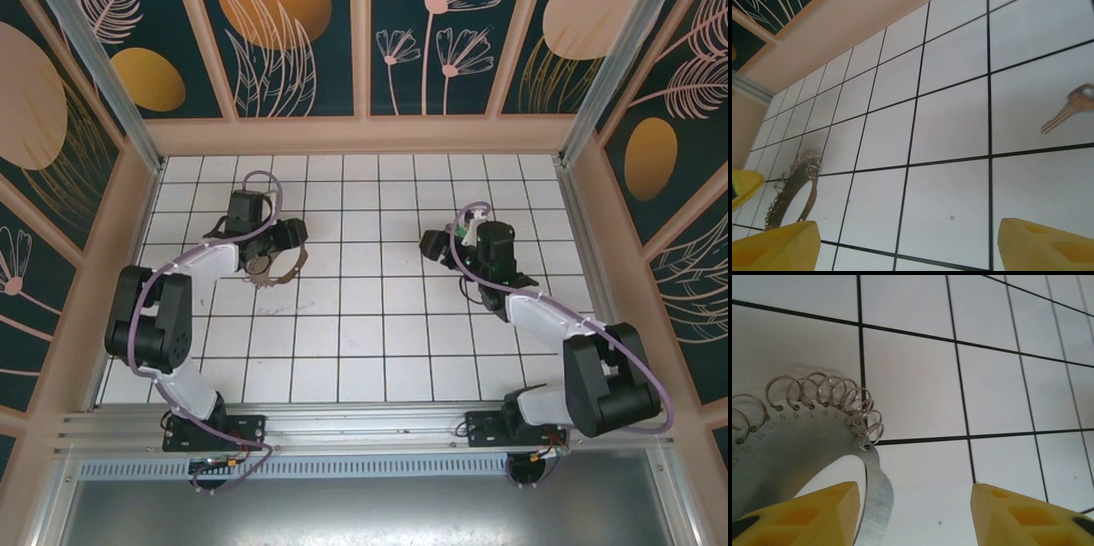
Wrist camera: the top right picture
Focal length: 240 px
Move the jaws to point at the key at (1066, 112): how far each way in cm? 13.6 to the right, then 0.9 up
The key at (1066, 112) is how far from the camera in cm? Number only. 19.9
